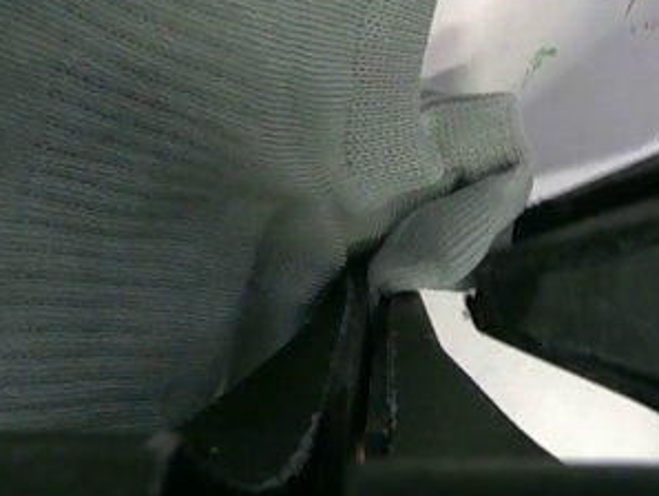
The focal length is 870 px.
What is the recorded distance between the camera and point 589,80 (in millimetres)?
181

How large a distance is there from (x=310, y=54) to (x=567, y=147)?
0.085 metres

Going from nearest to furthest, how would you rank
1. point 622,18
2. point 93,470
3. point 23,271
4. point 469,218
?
point 93,470 < point 23,271 < point 469,218 < point 622,18

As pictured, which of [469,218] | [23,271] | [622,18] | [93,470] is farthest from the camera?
[622,18]

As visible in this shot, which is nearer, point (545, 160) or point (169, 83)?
point (169, 83)

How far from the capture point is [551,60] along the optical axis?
0.168m

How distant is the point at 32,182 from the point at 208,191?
0.079 feet

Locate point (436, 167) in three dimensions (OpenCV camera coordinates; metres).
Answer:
(0.018, -0.014, 0.145)

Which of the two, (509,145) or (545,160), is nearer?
(509,145)

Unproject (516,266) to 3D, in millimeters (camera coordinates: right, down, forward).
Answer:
(28, 3, 128)

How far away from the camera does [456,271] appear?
137mm

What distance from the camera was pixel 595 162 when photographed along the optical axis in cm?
19.8

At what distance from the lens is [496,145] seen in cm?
14.8

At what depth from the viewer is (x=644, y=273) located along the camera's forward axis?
12.3cm

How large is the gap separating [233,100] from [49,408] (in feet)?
0.150

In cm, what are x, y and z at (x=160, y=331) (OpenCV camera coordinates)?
(-2.3, 1.1, 12.2)

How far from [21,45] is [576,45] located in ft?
0.374

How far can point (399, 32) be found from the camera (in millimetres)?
131

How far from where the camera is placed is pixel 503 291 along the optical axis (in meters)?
0.130

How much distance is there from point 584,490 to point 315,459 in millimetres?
43

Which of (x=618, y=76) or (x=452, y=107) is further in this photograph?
(x=618, y=76)

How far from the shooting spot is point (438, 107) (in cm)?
14.5

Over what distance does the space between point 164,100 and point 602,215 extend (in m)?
0.066
